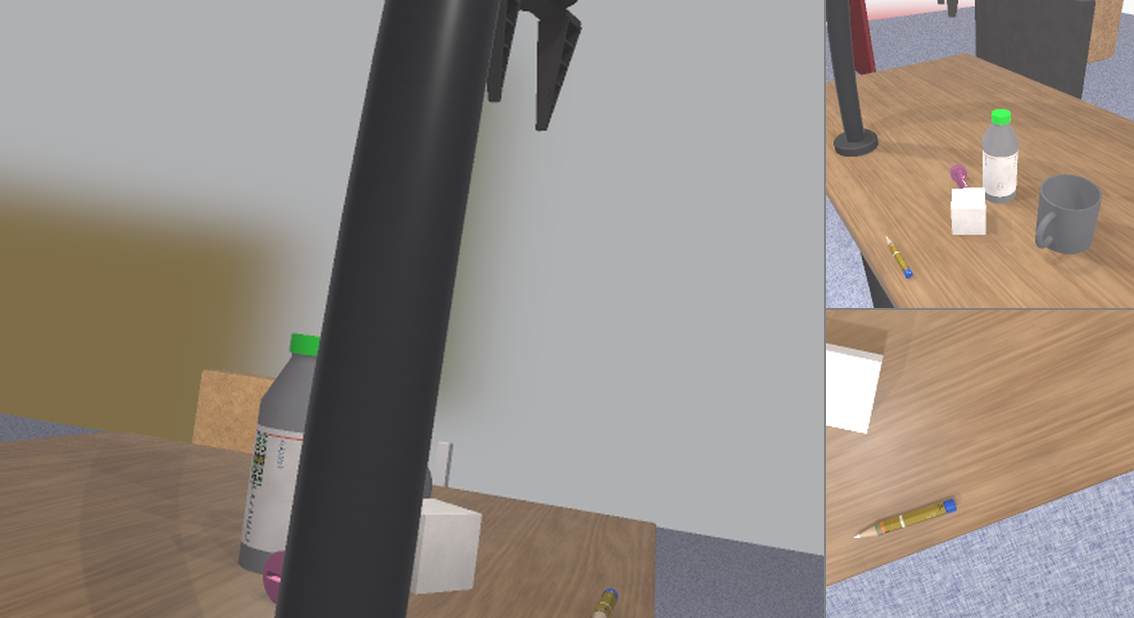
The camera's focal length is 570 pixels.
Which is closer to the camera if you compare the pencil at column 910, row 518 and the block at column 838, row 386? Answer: the block
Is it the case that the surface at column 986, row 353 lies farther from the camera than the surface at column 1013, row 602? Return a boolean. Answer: false
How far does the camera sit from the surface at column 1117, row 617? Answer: 123.4 centimetres
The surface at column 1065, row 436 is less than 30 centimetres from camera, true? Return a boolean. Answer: false
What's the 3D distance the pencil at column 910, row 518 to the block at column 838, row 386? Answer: 13.0 centimetres
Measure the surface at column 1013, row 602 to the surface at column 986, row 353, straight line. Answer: 84.4 centimetres
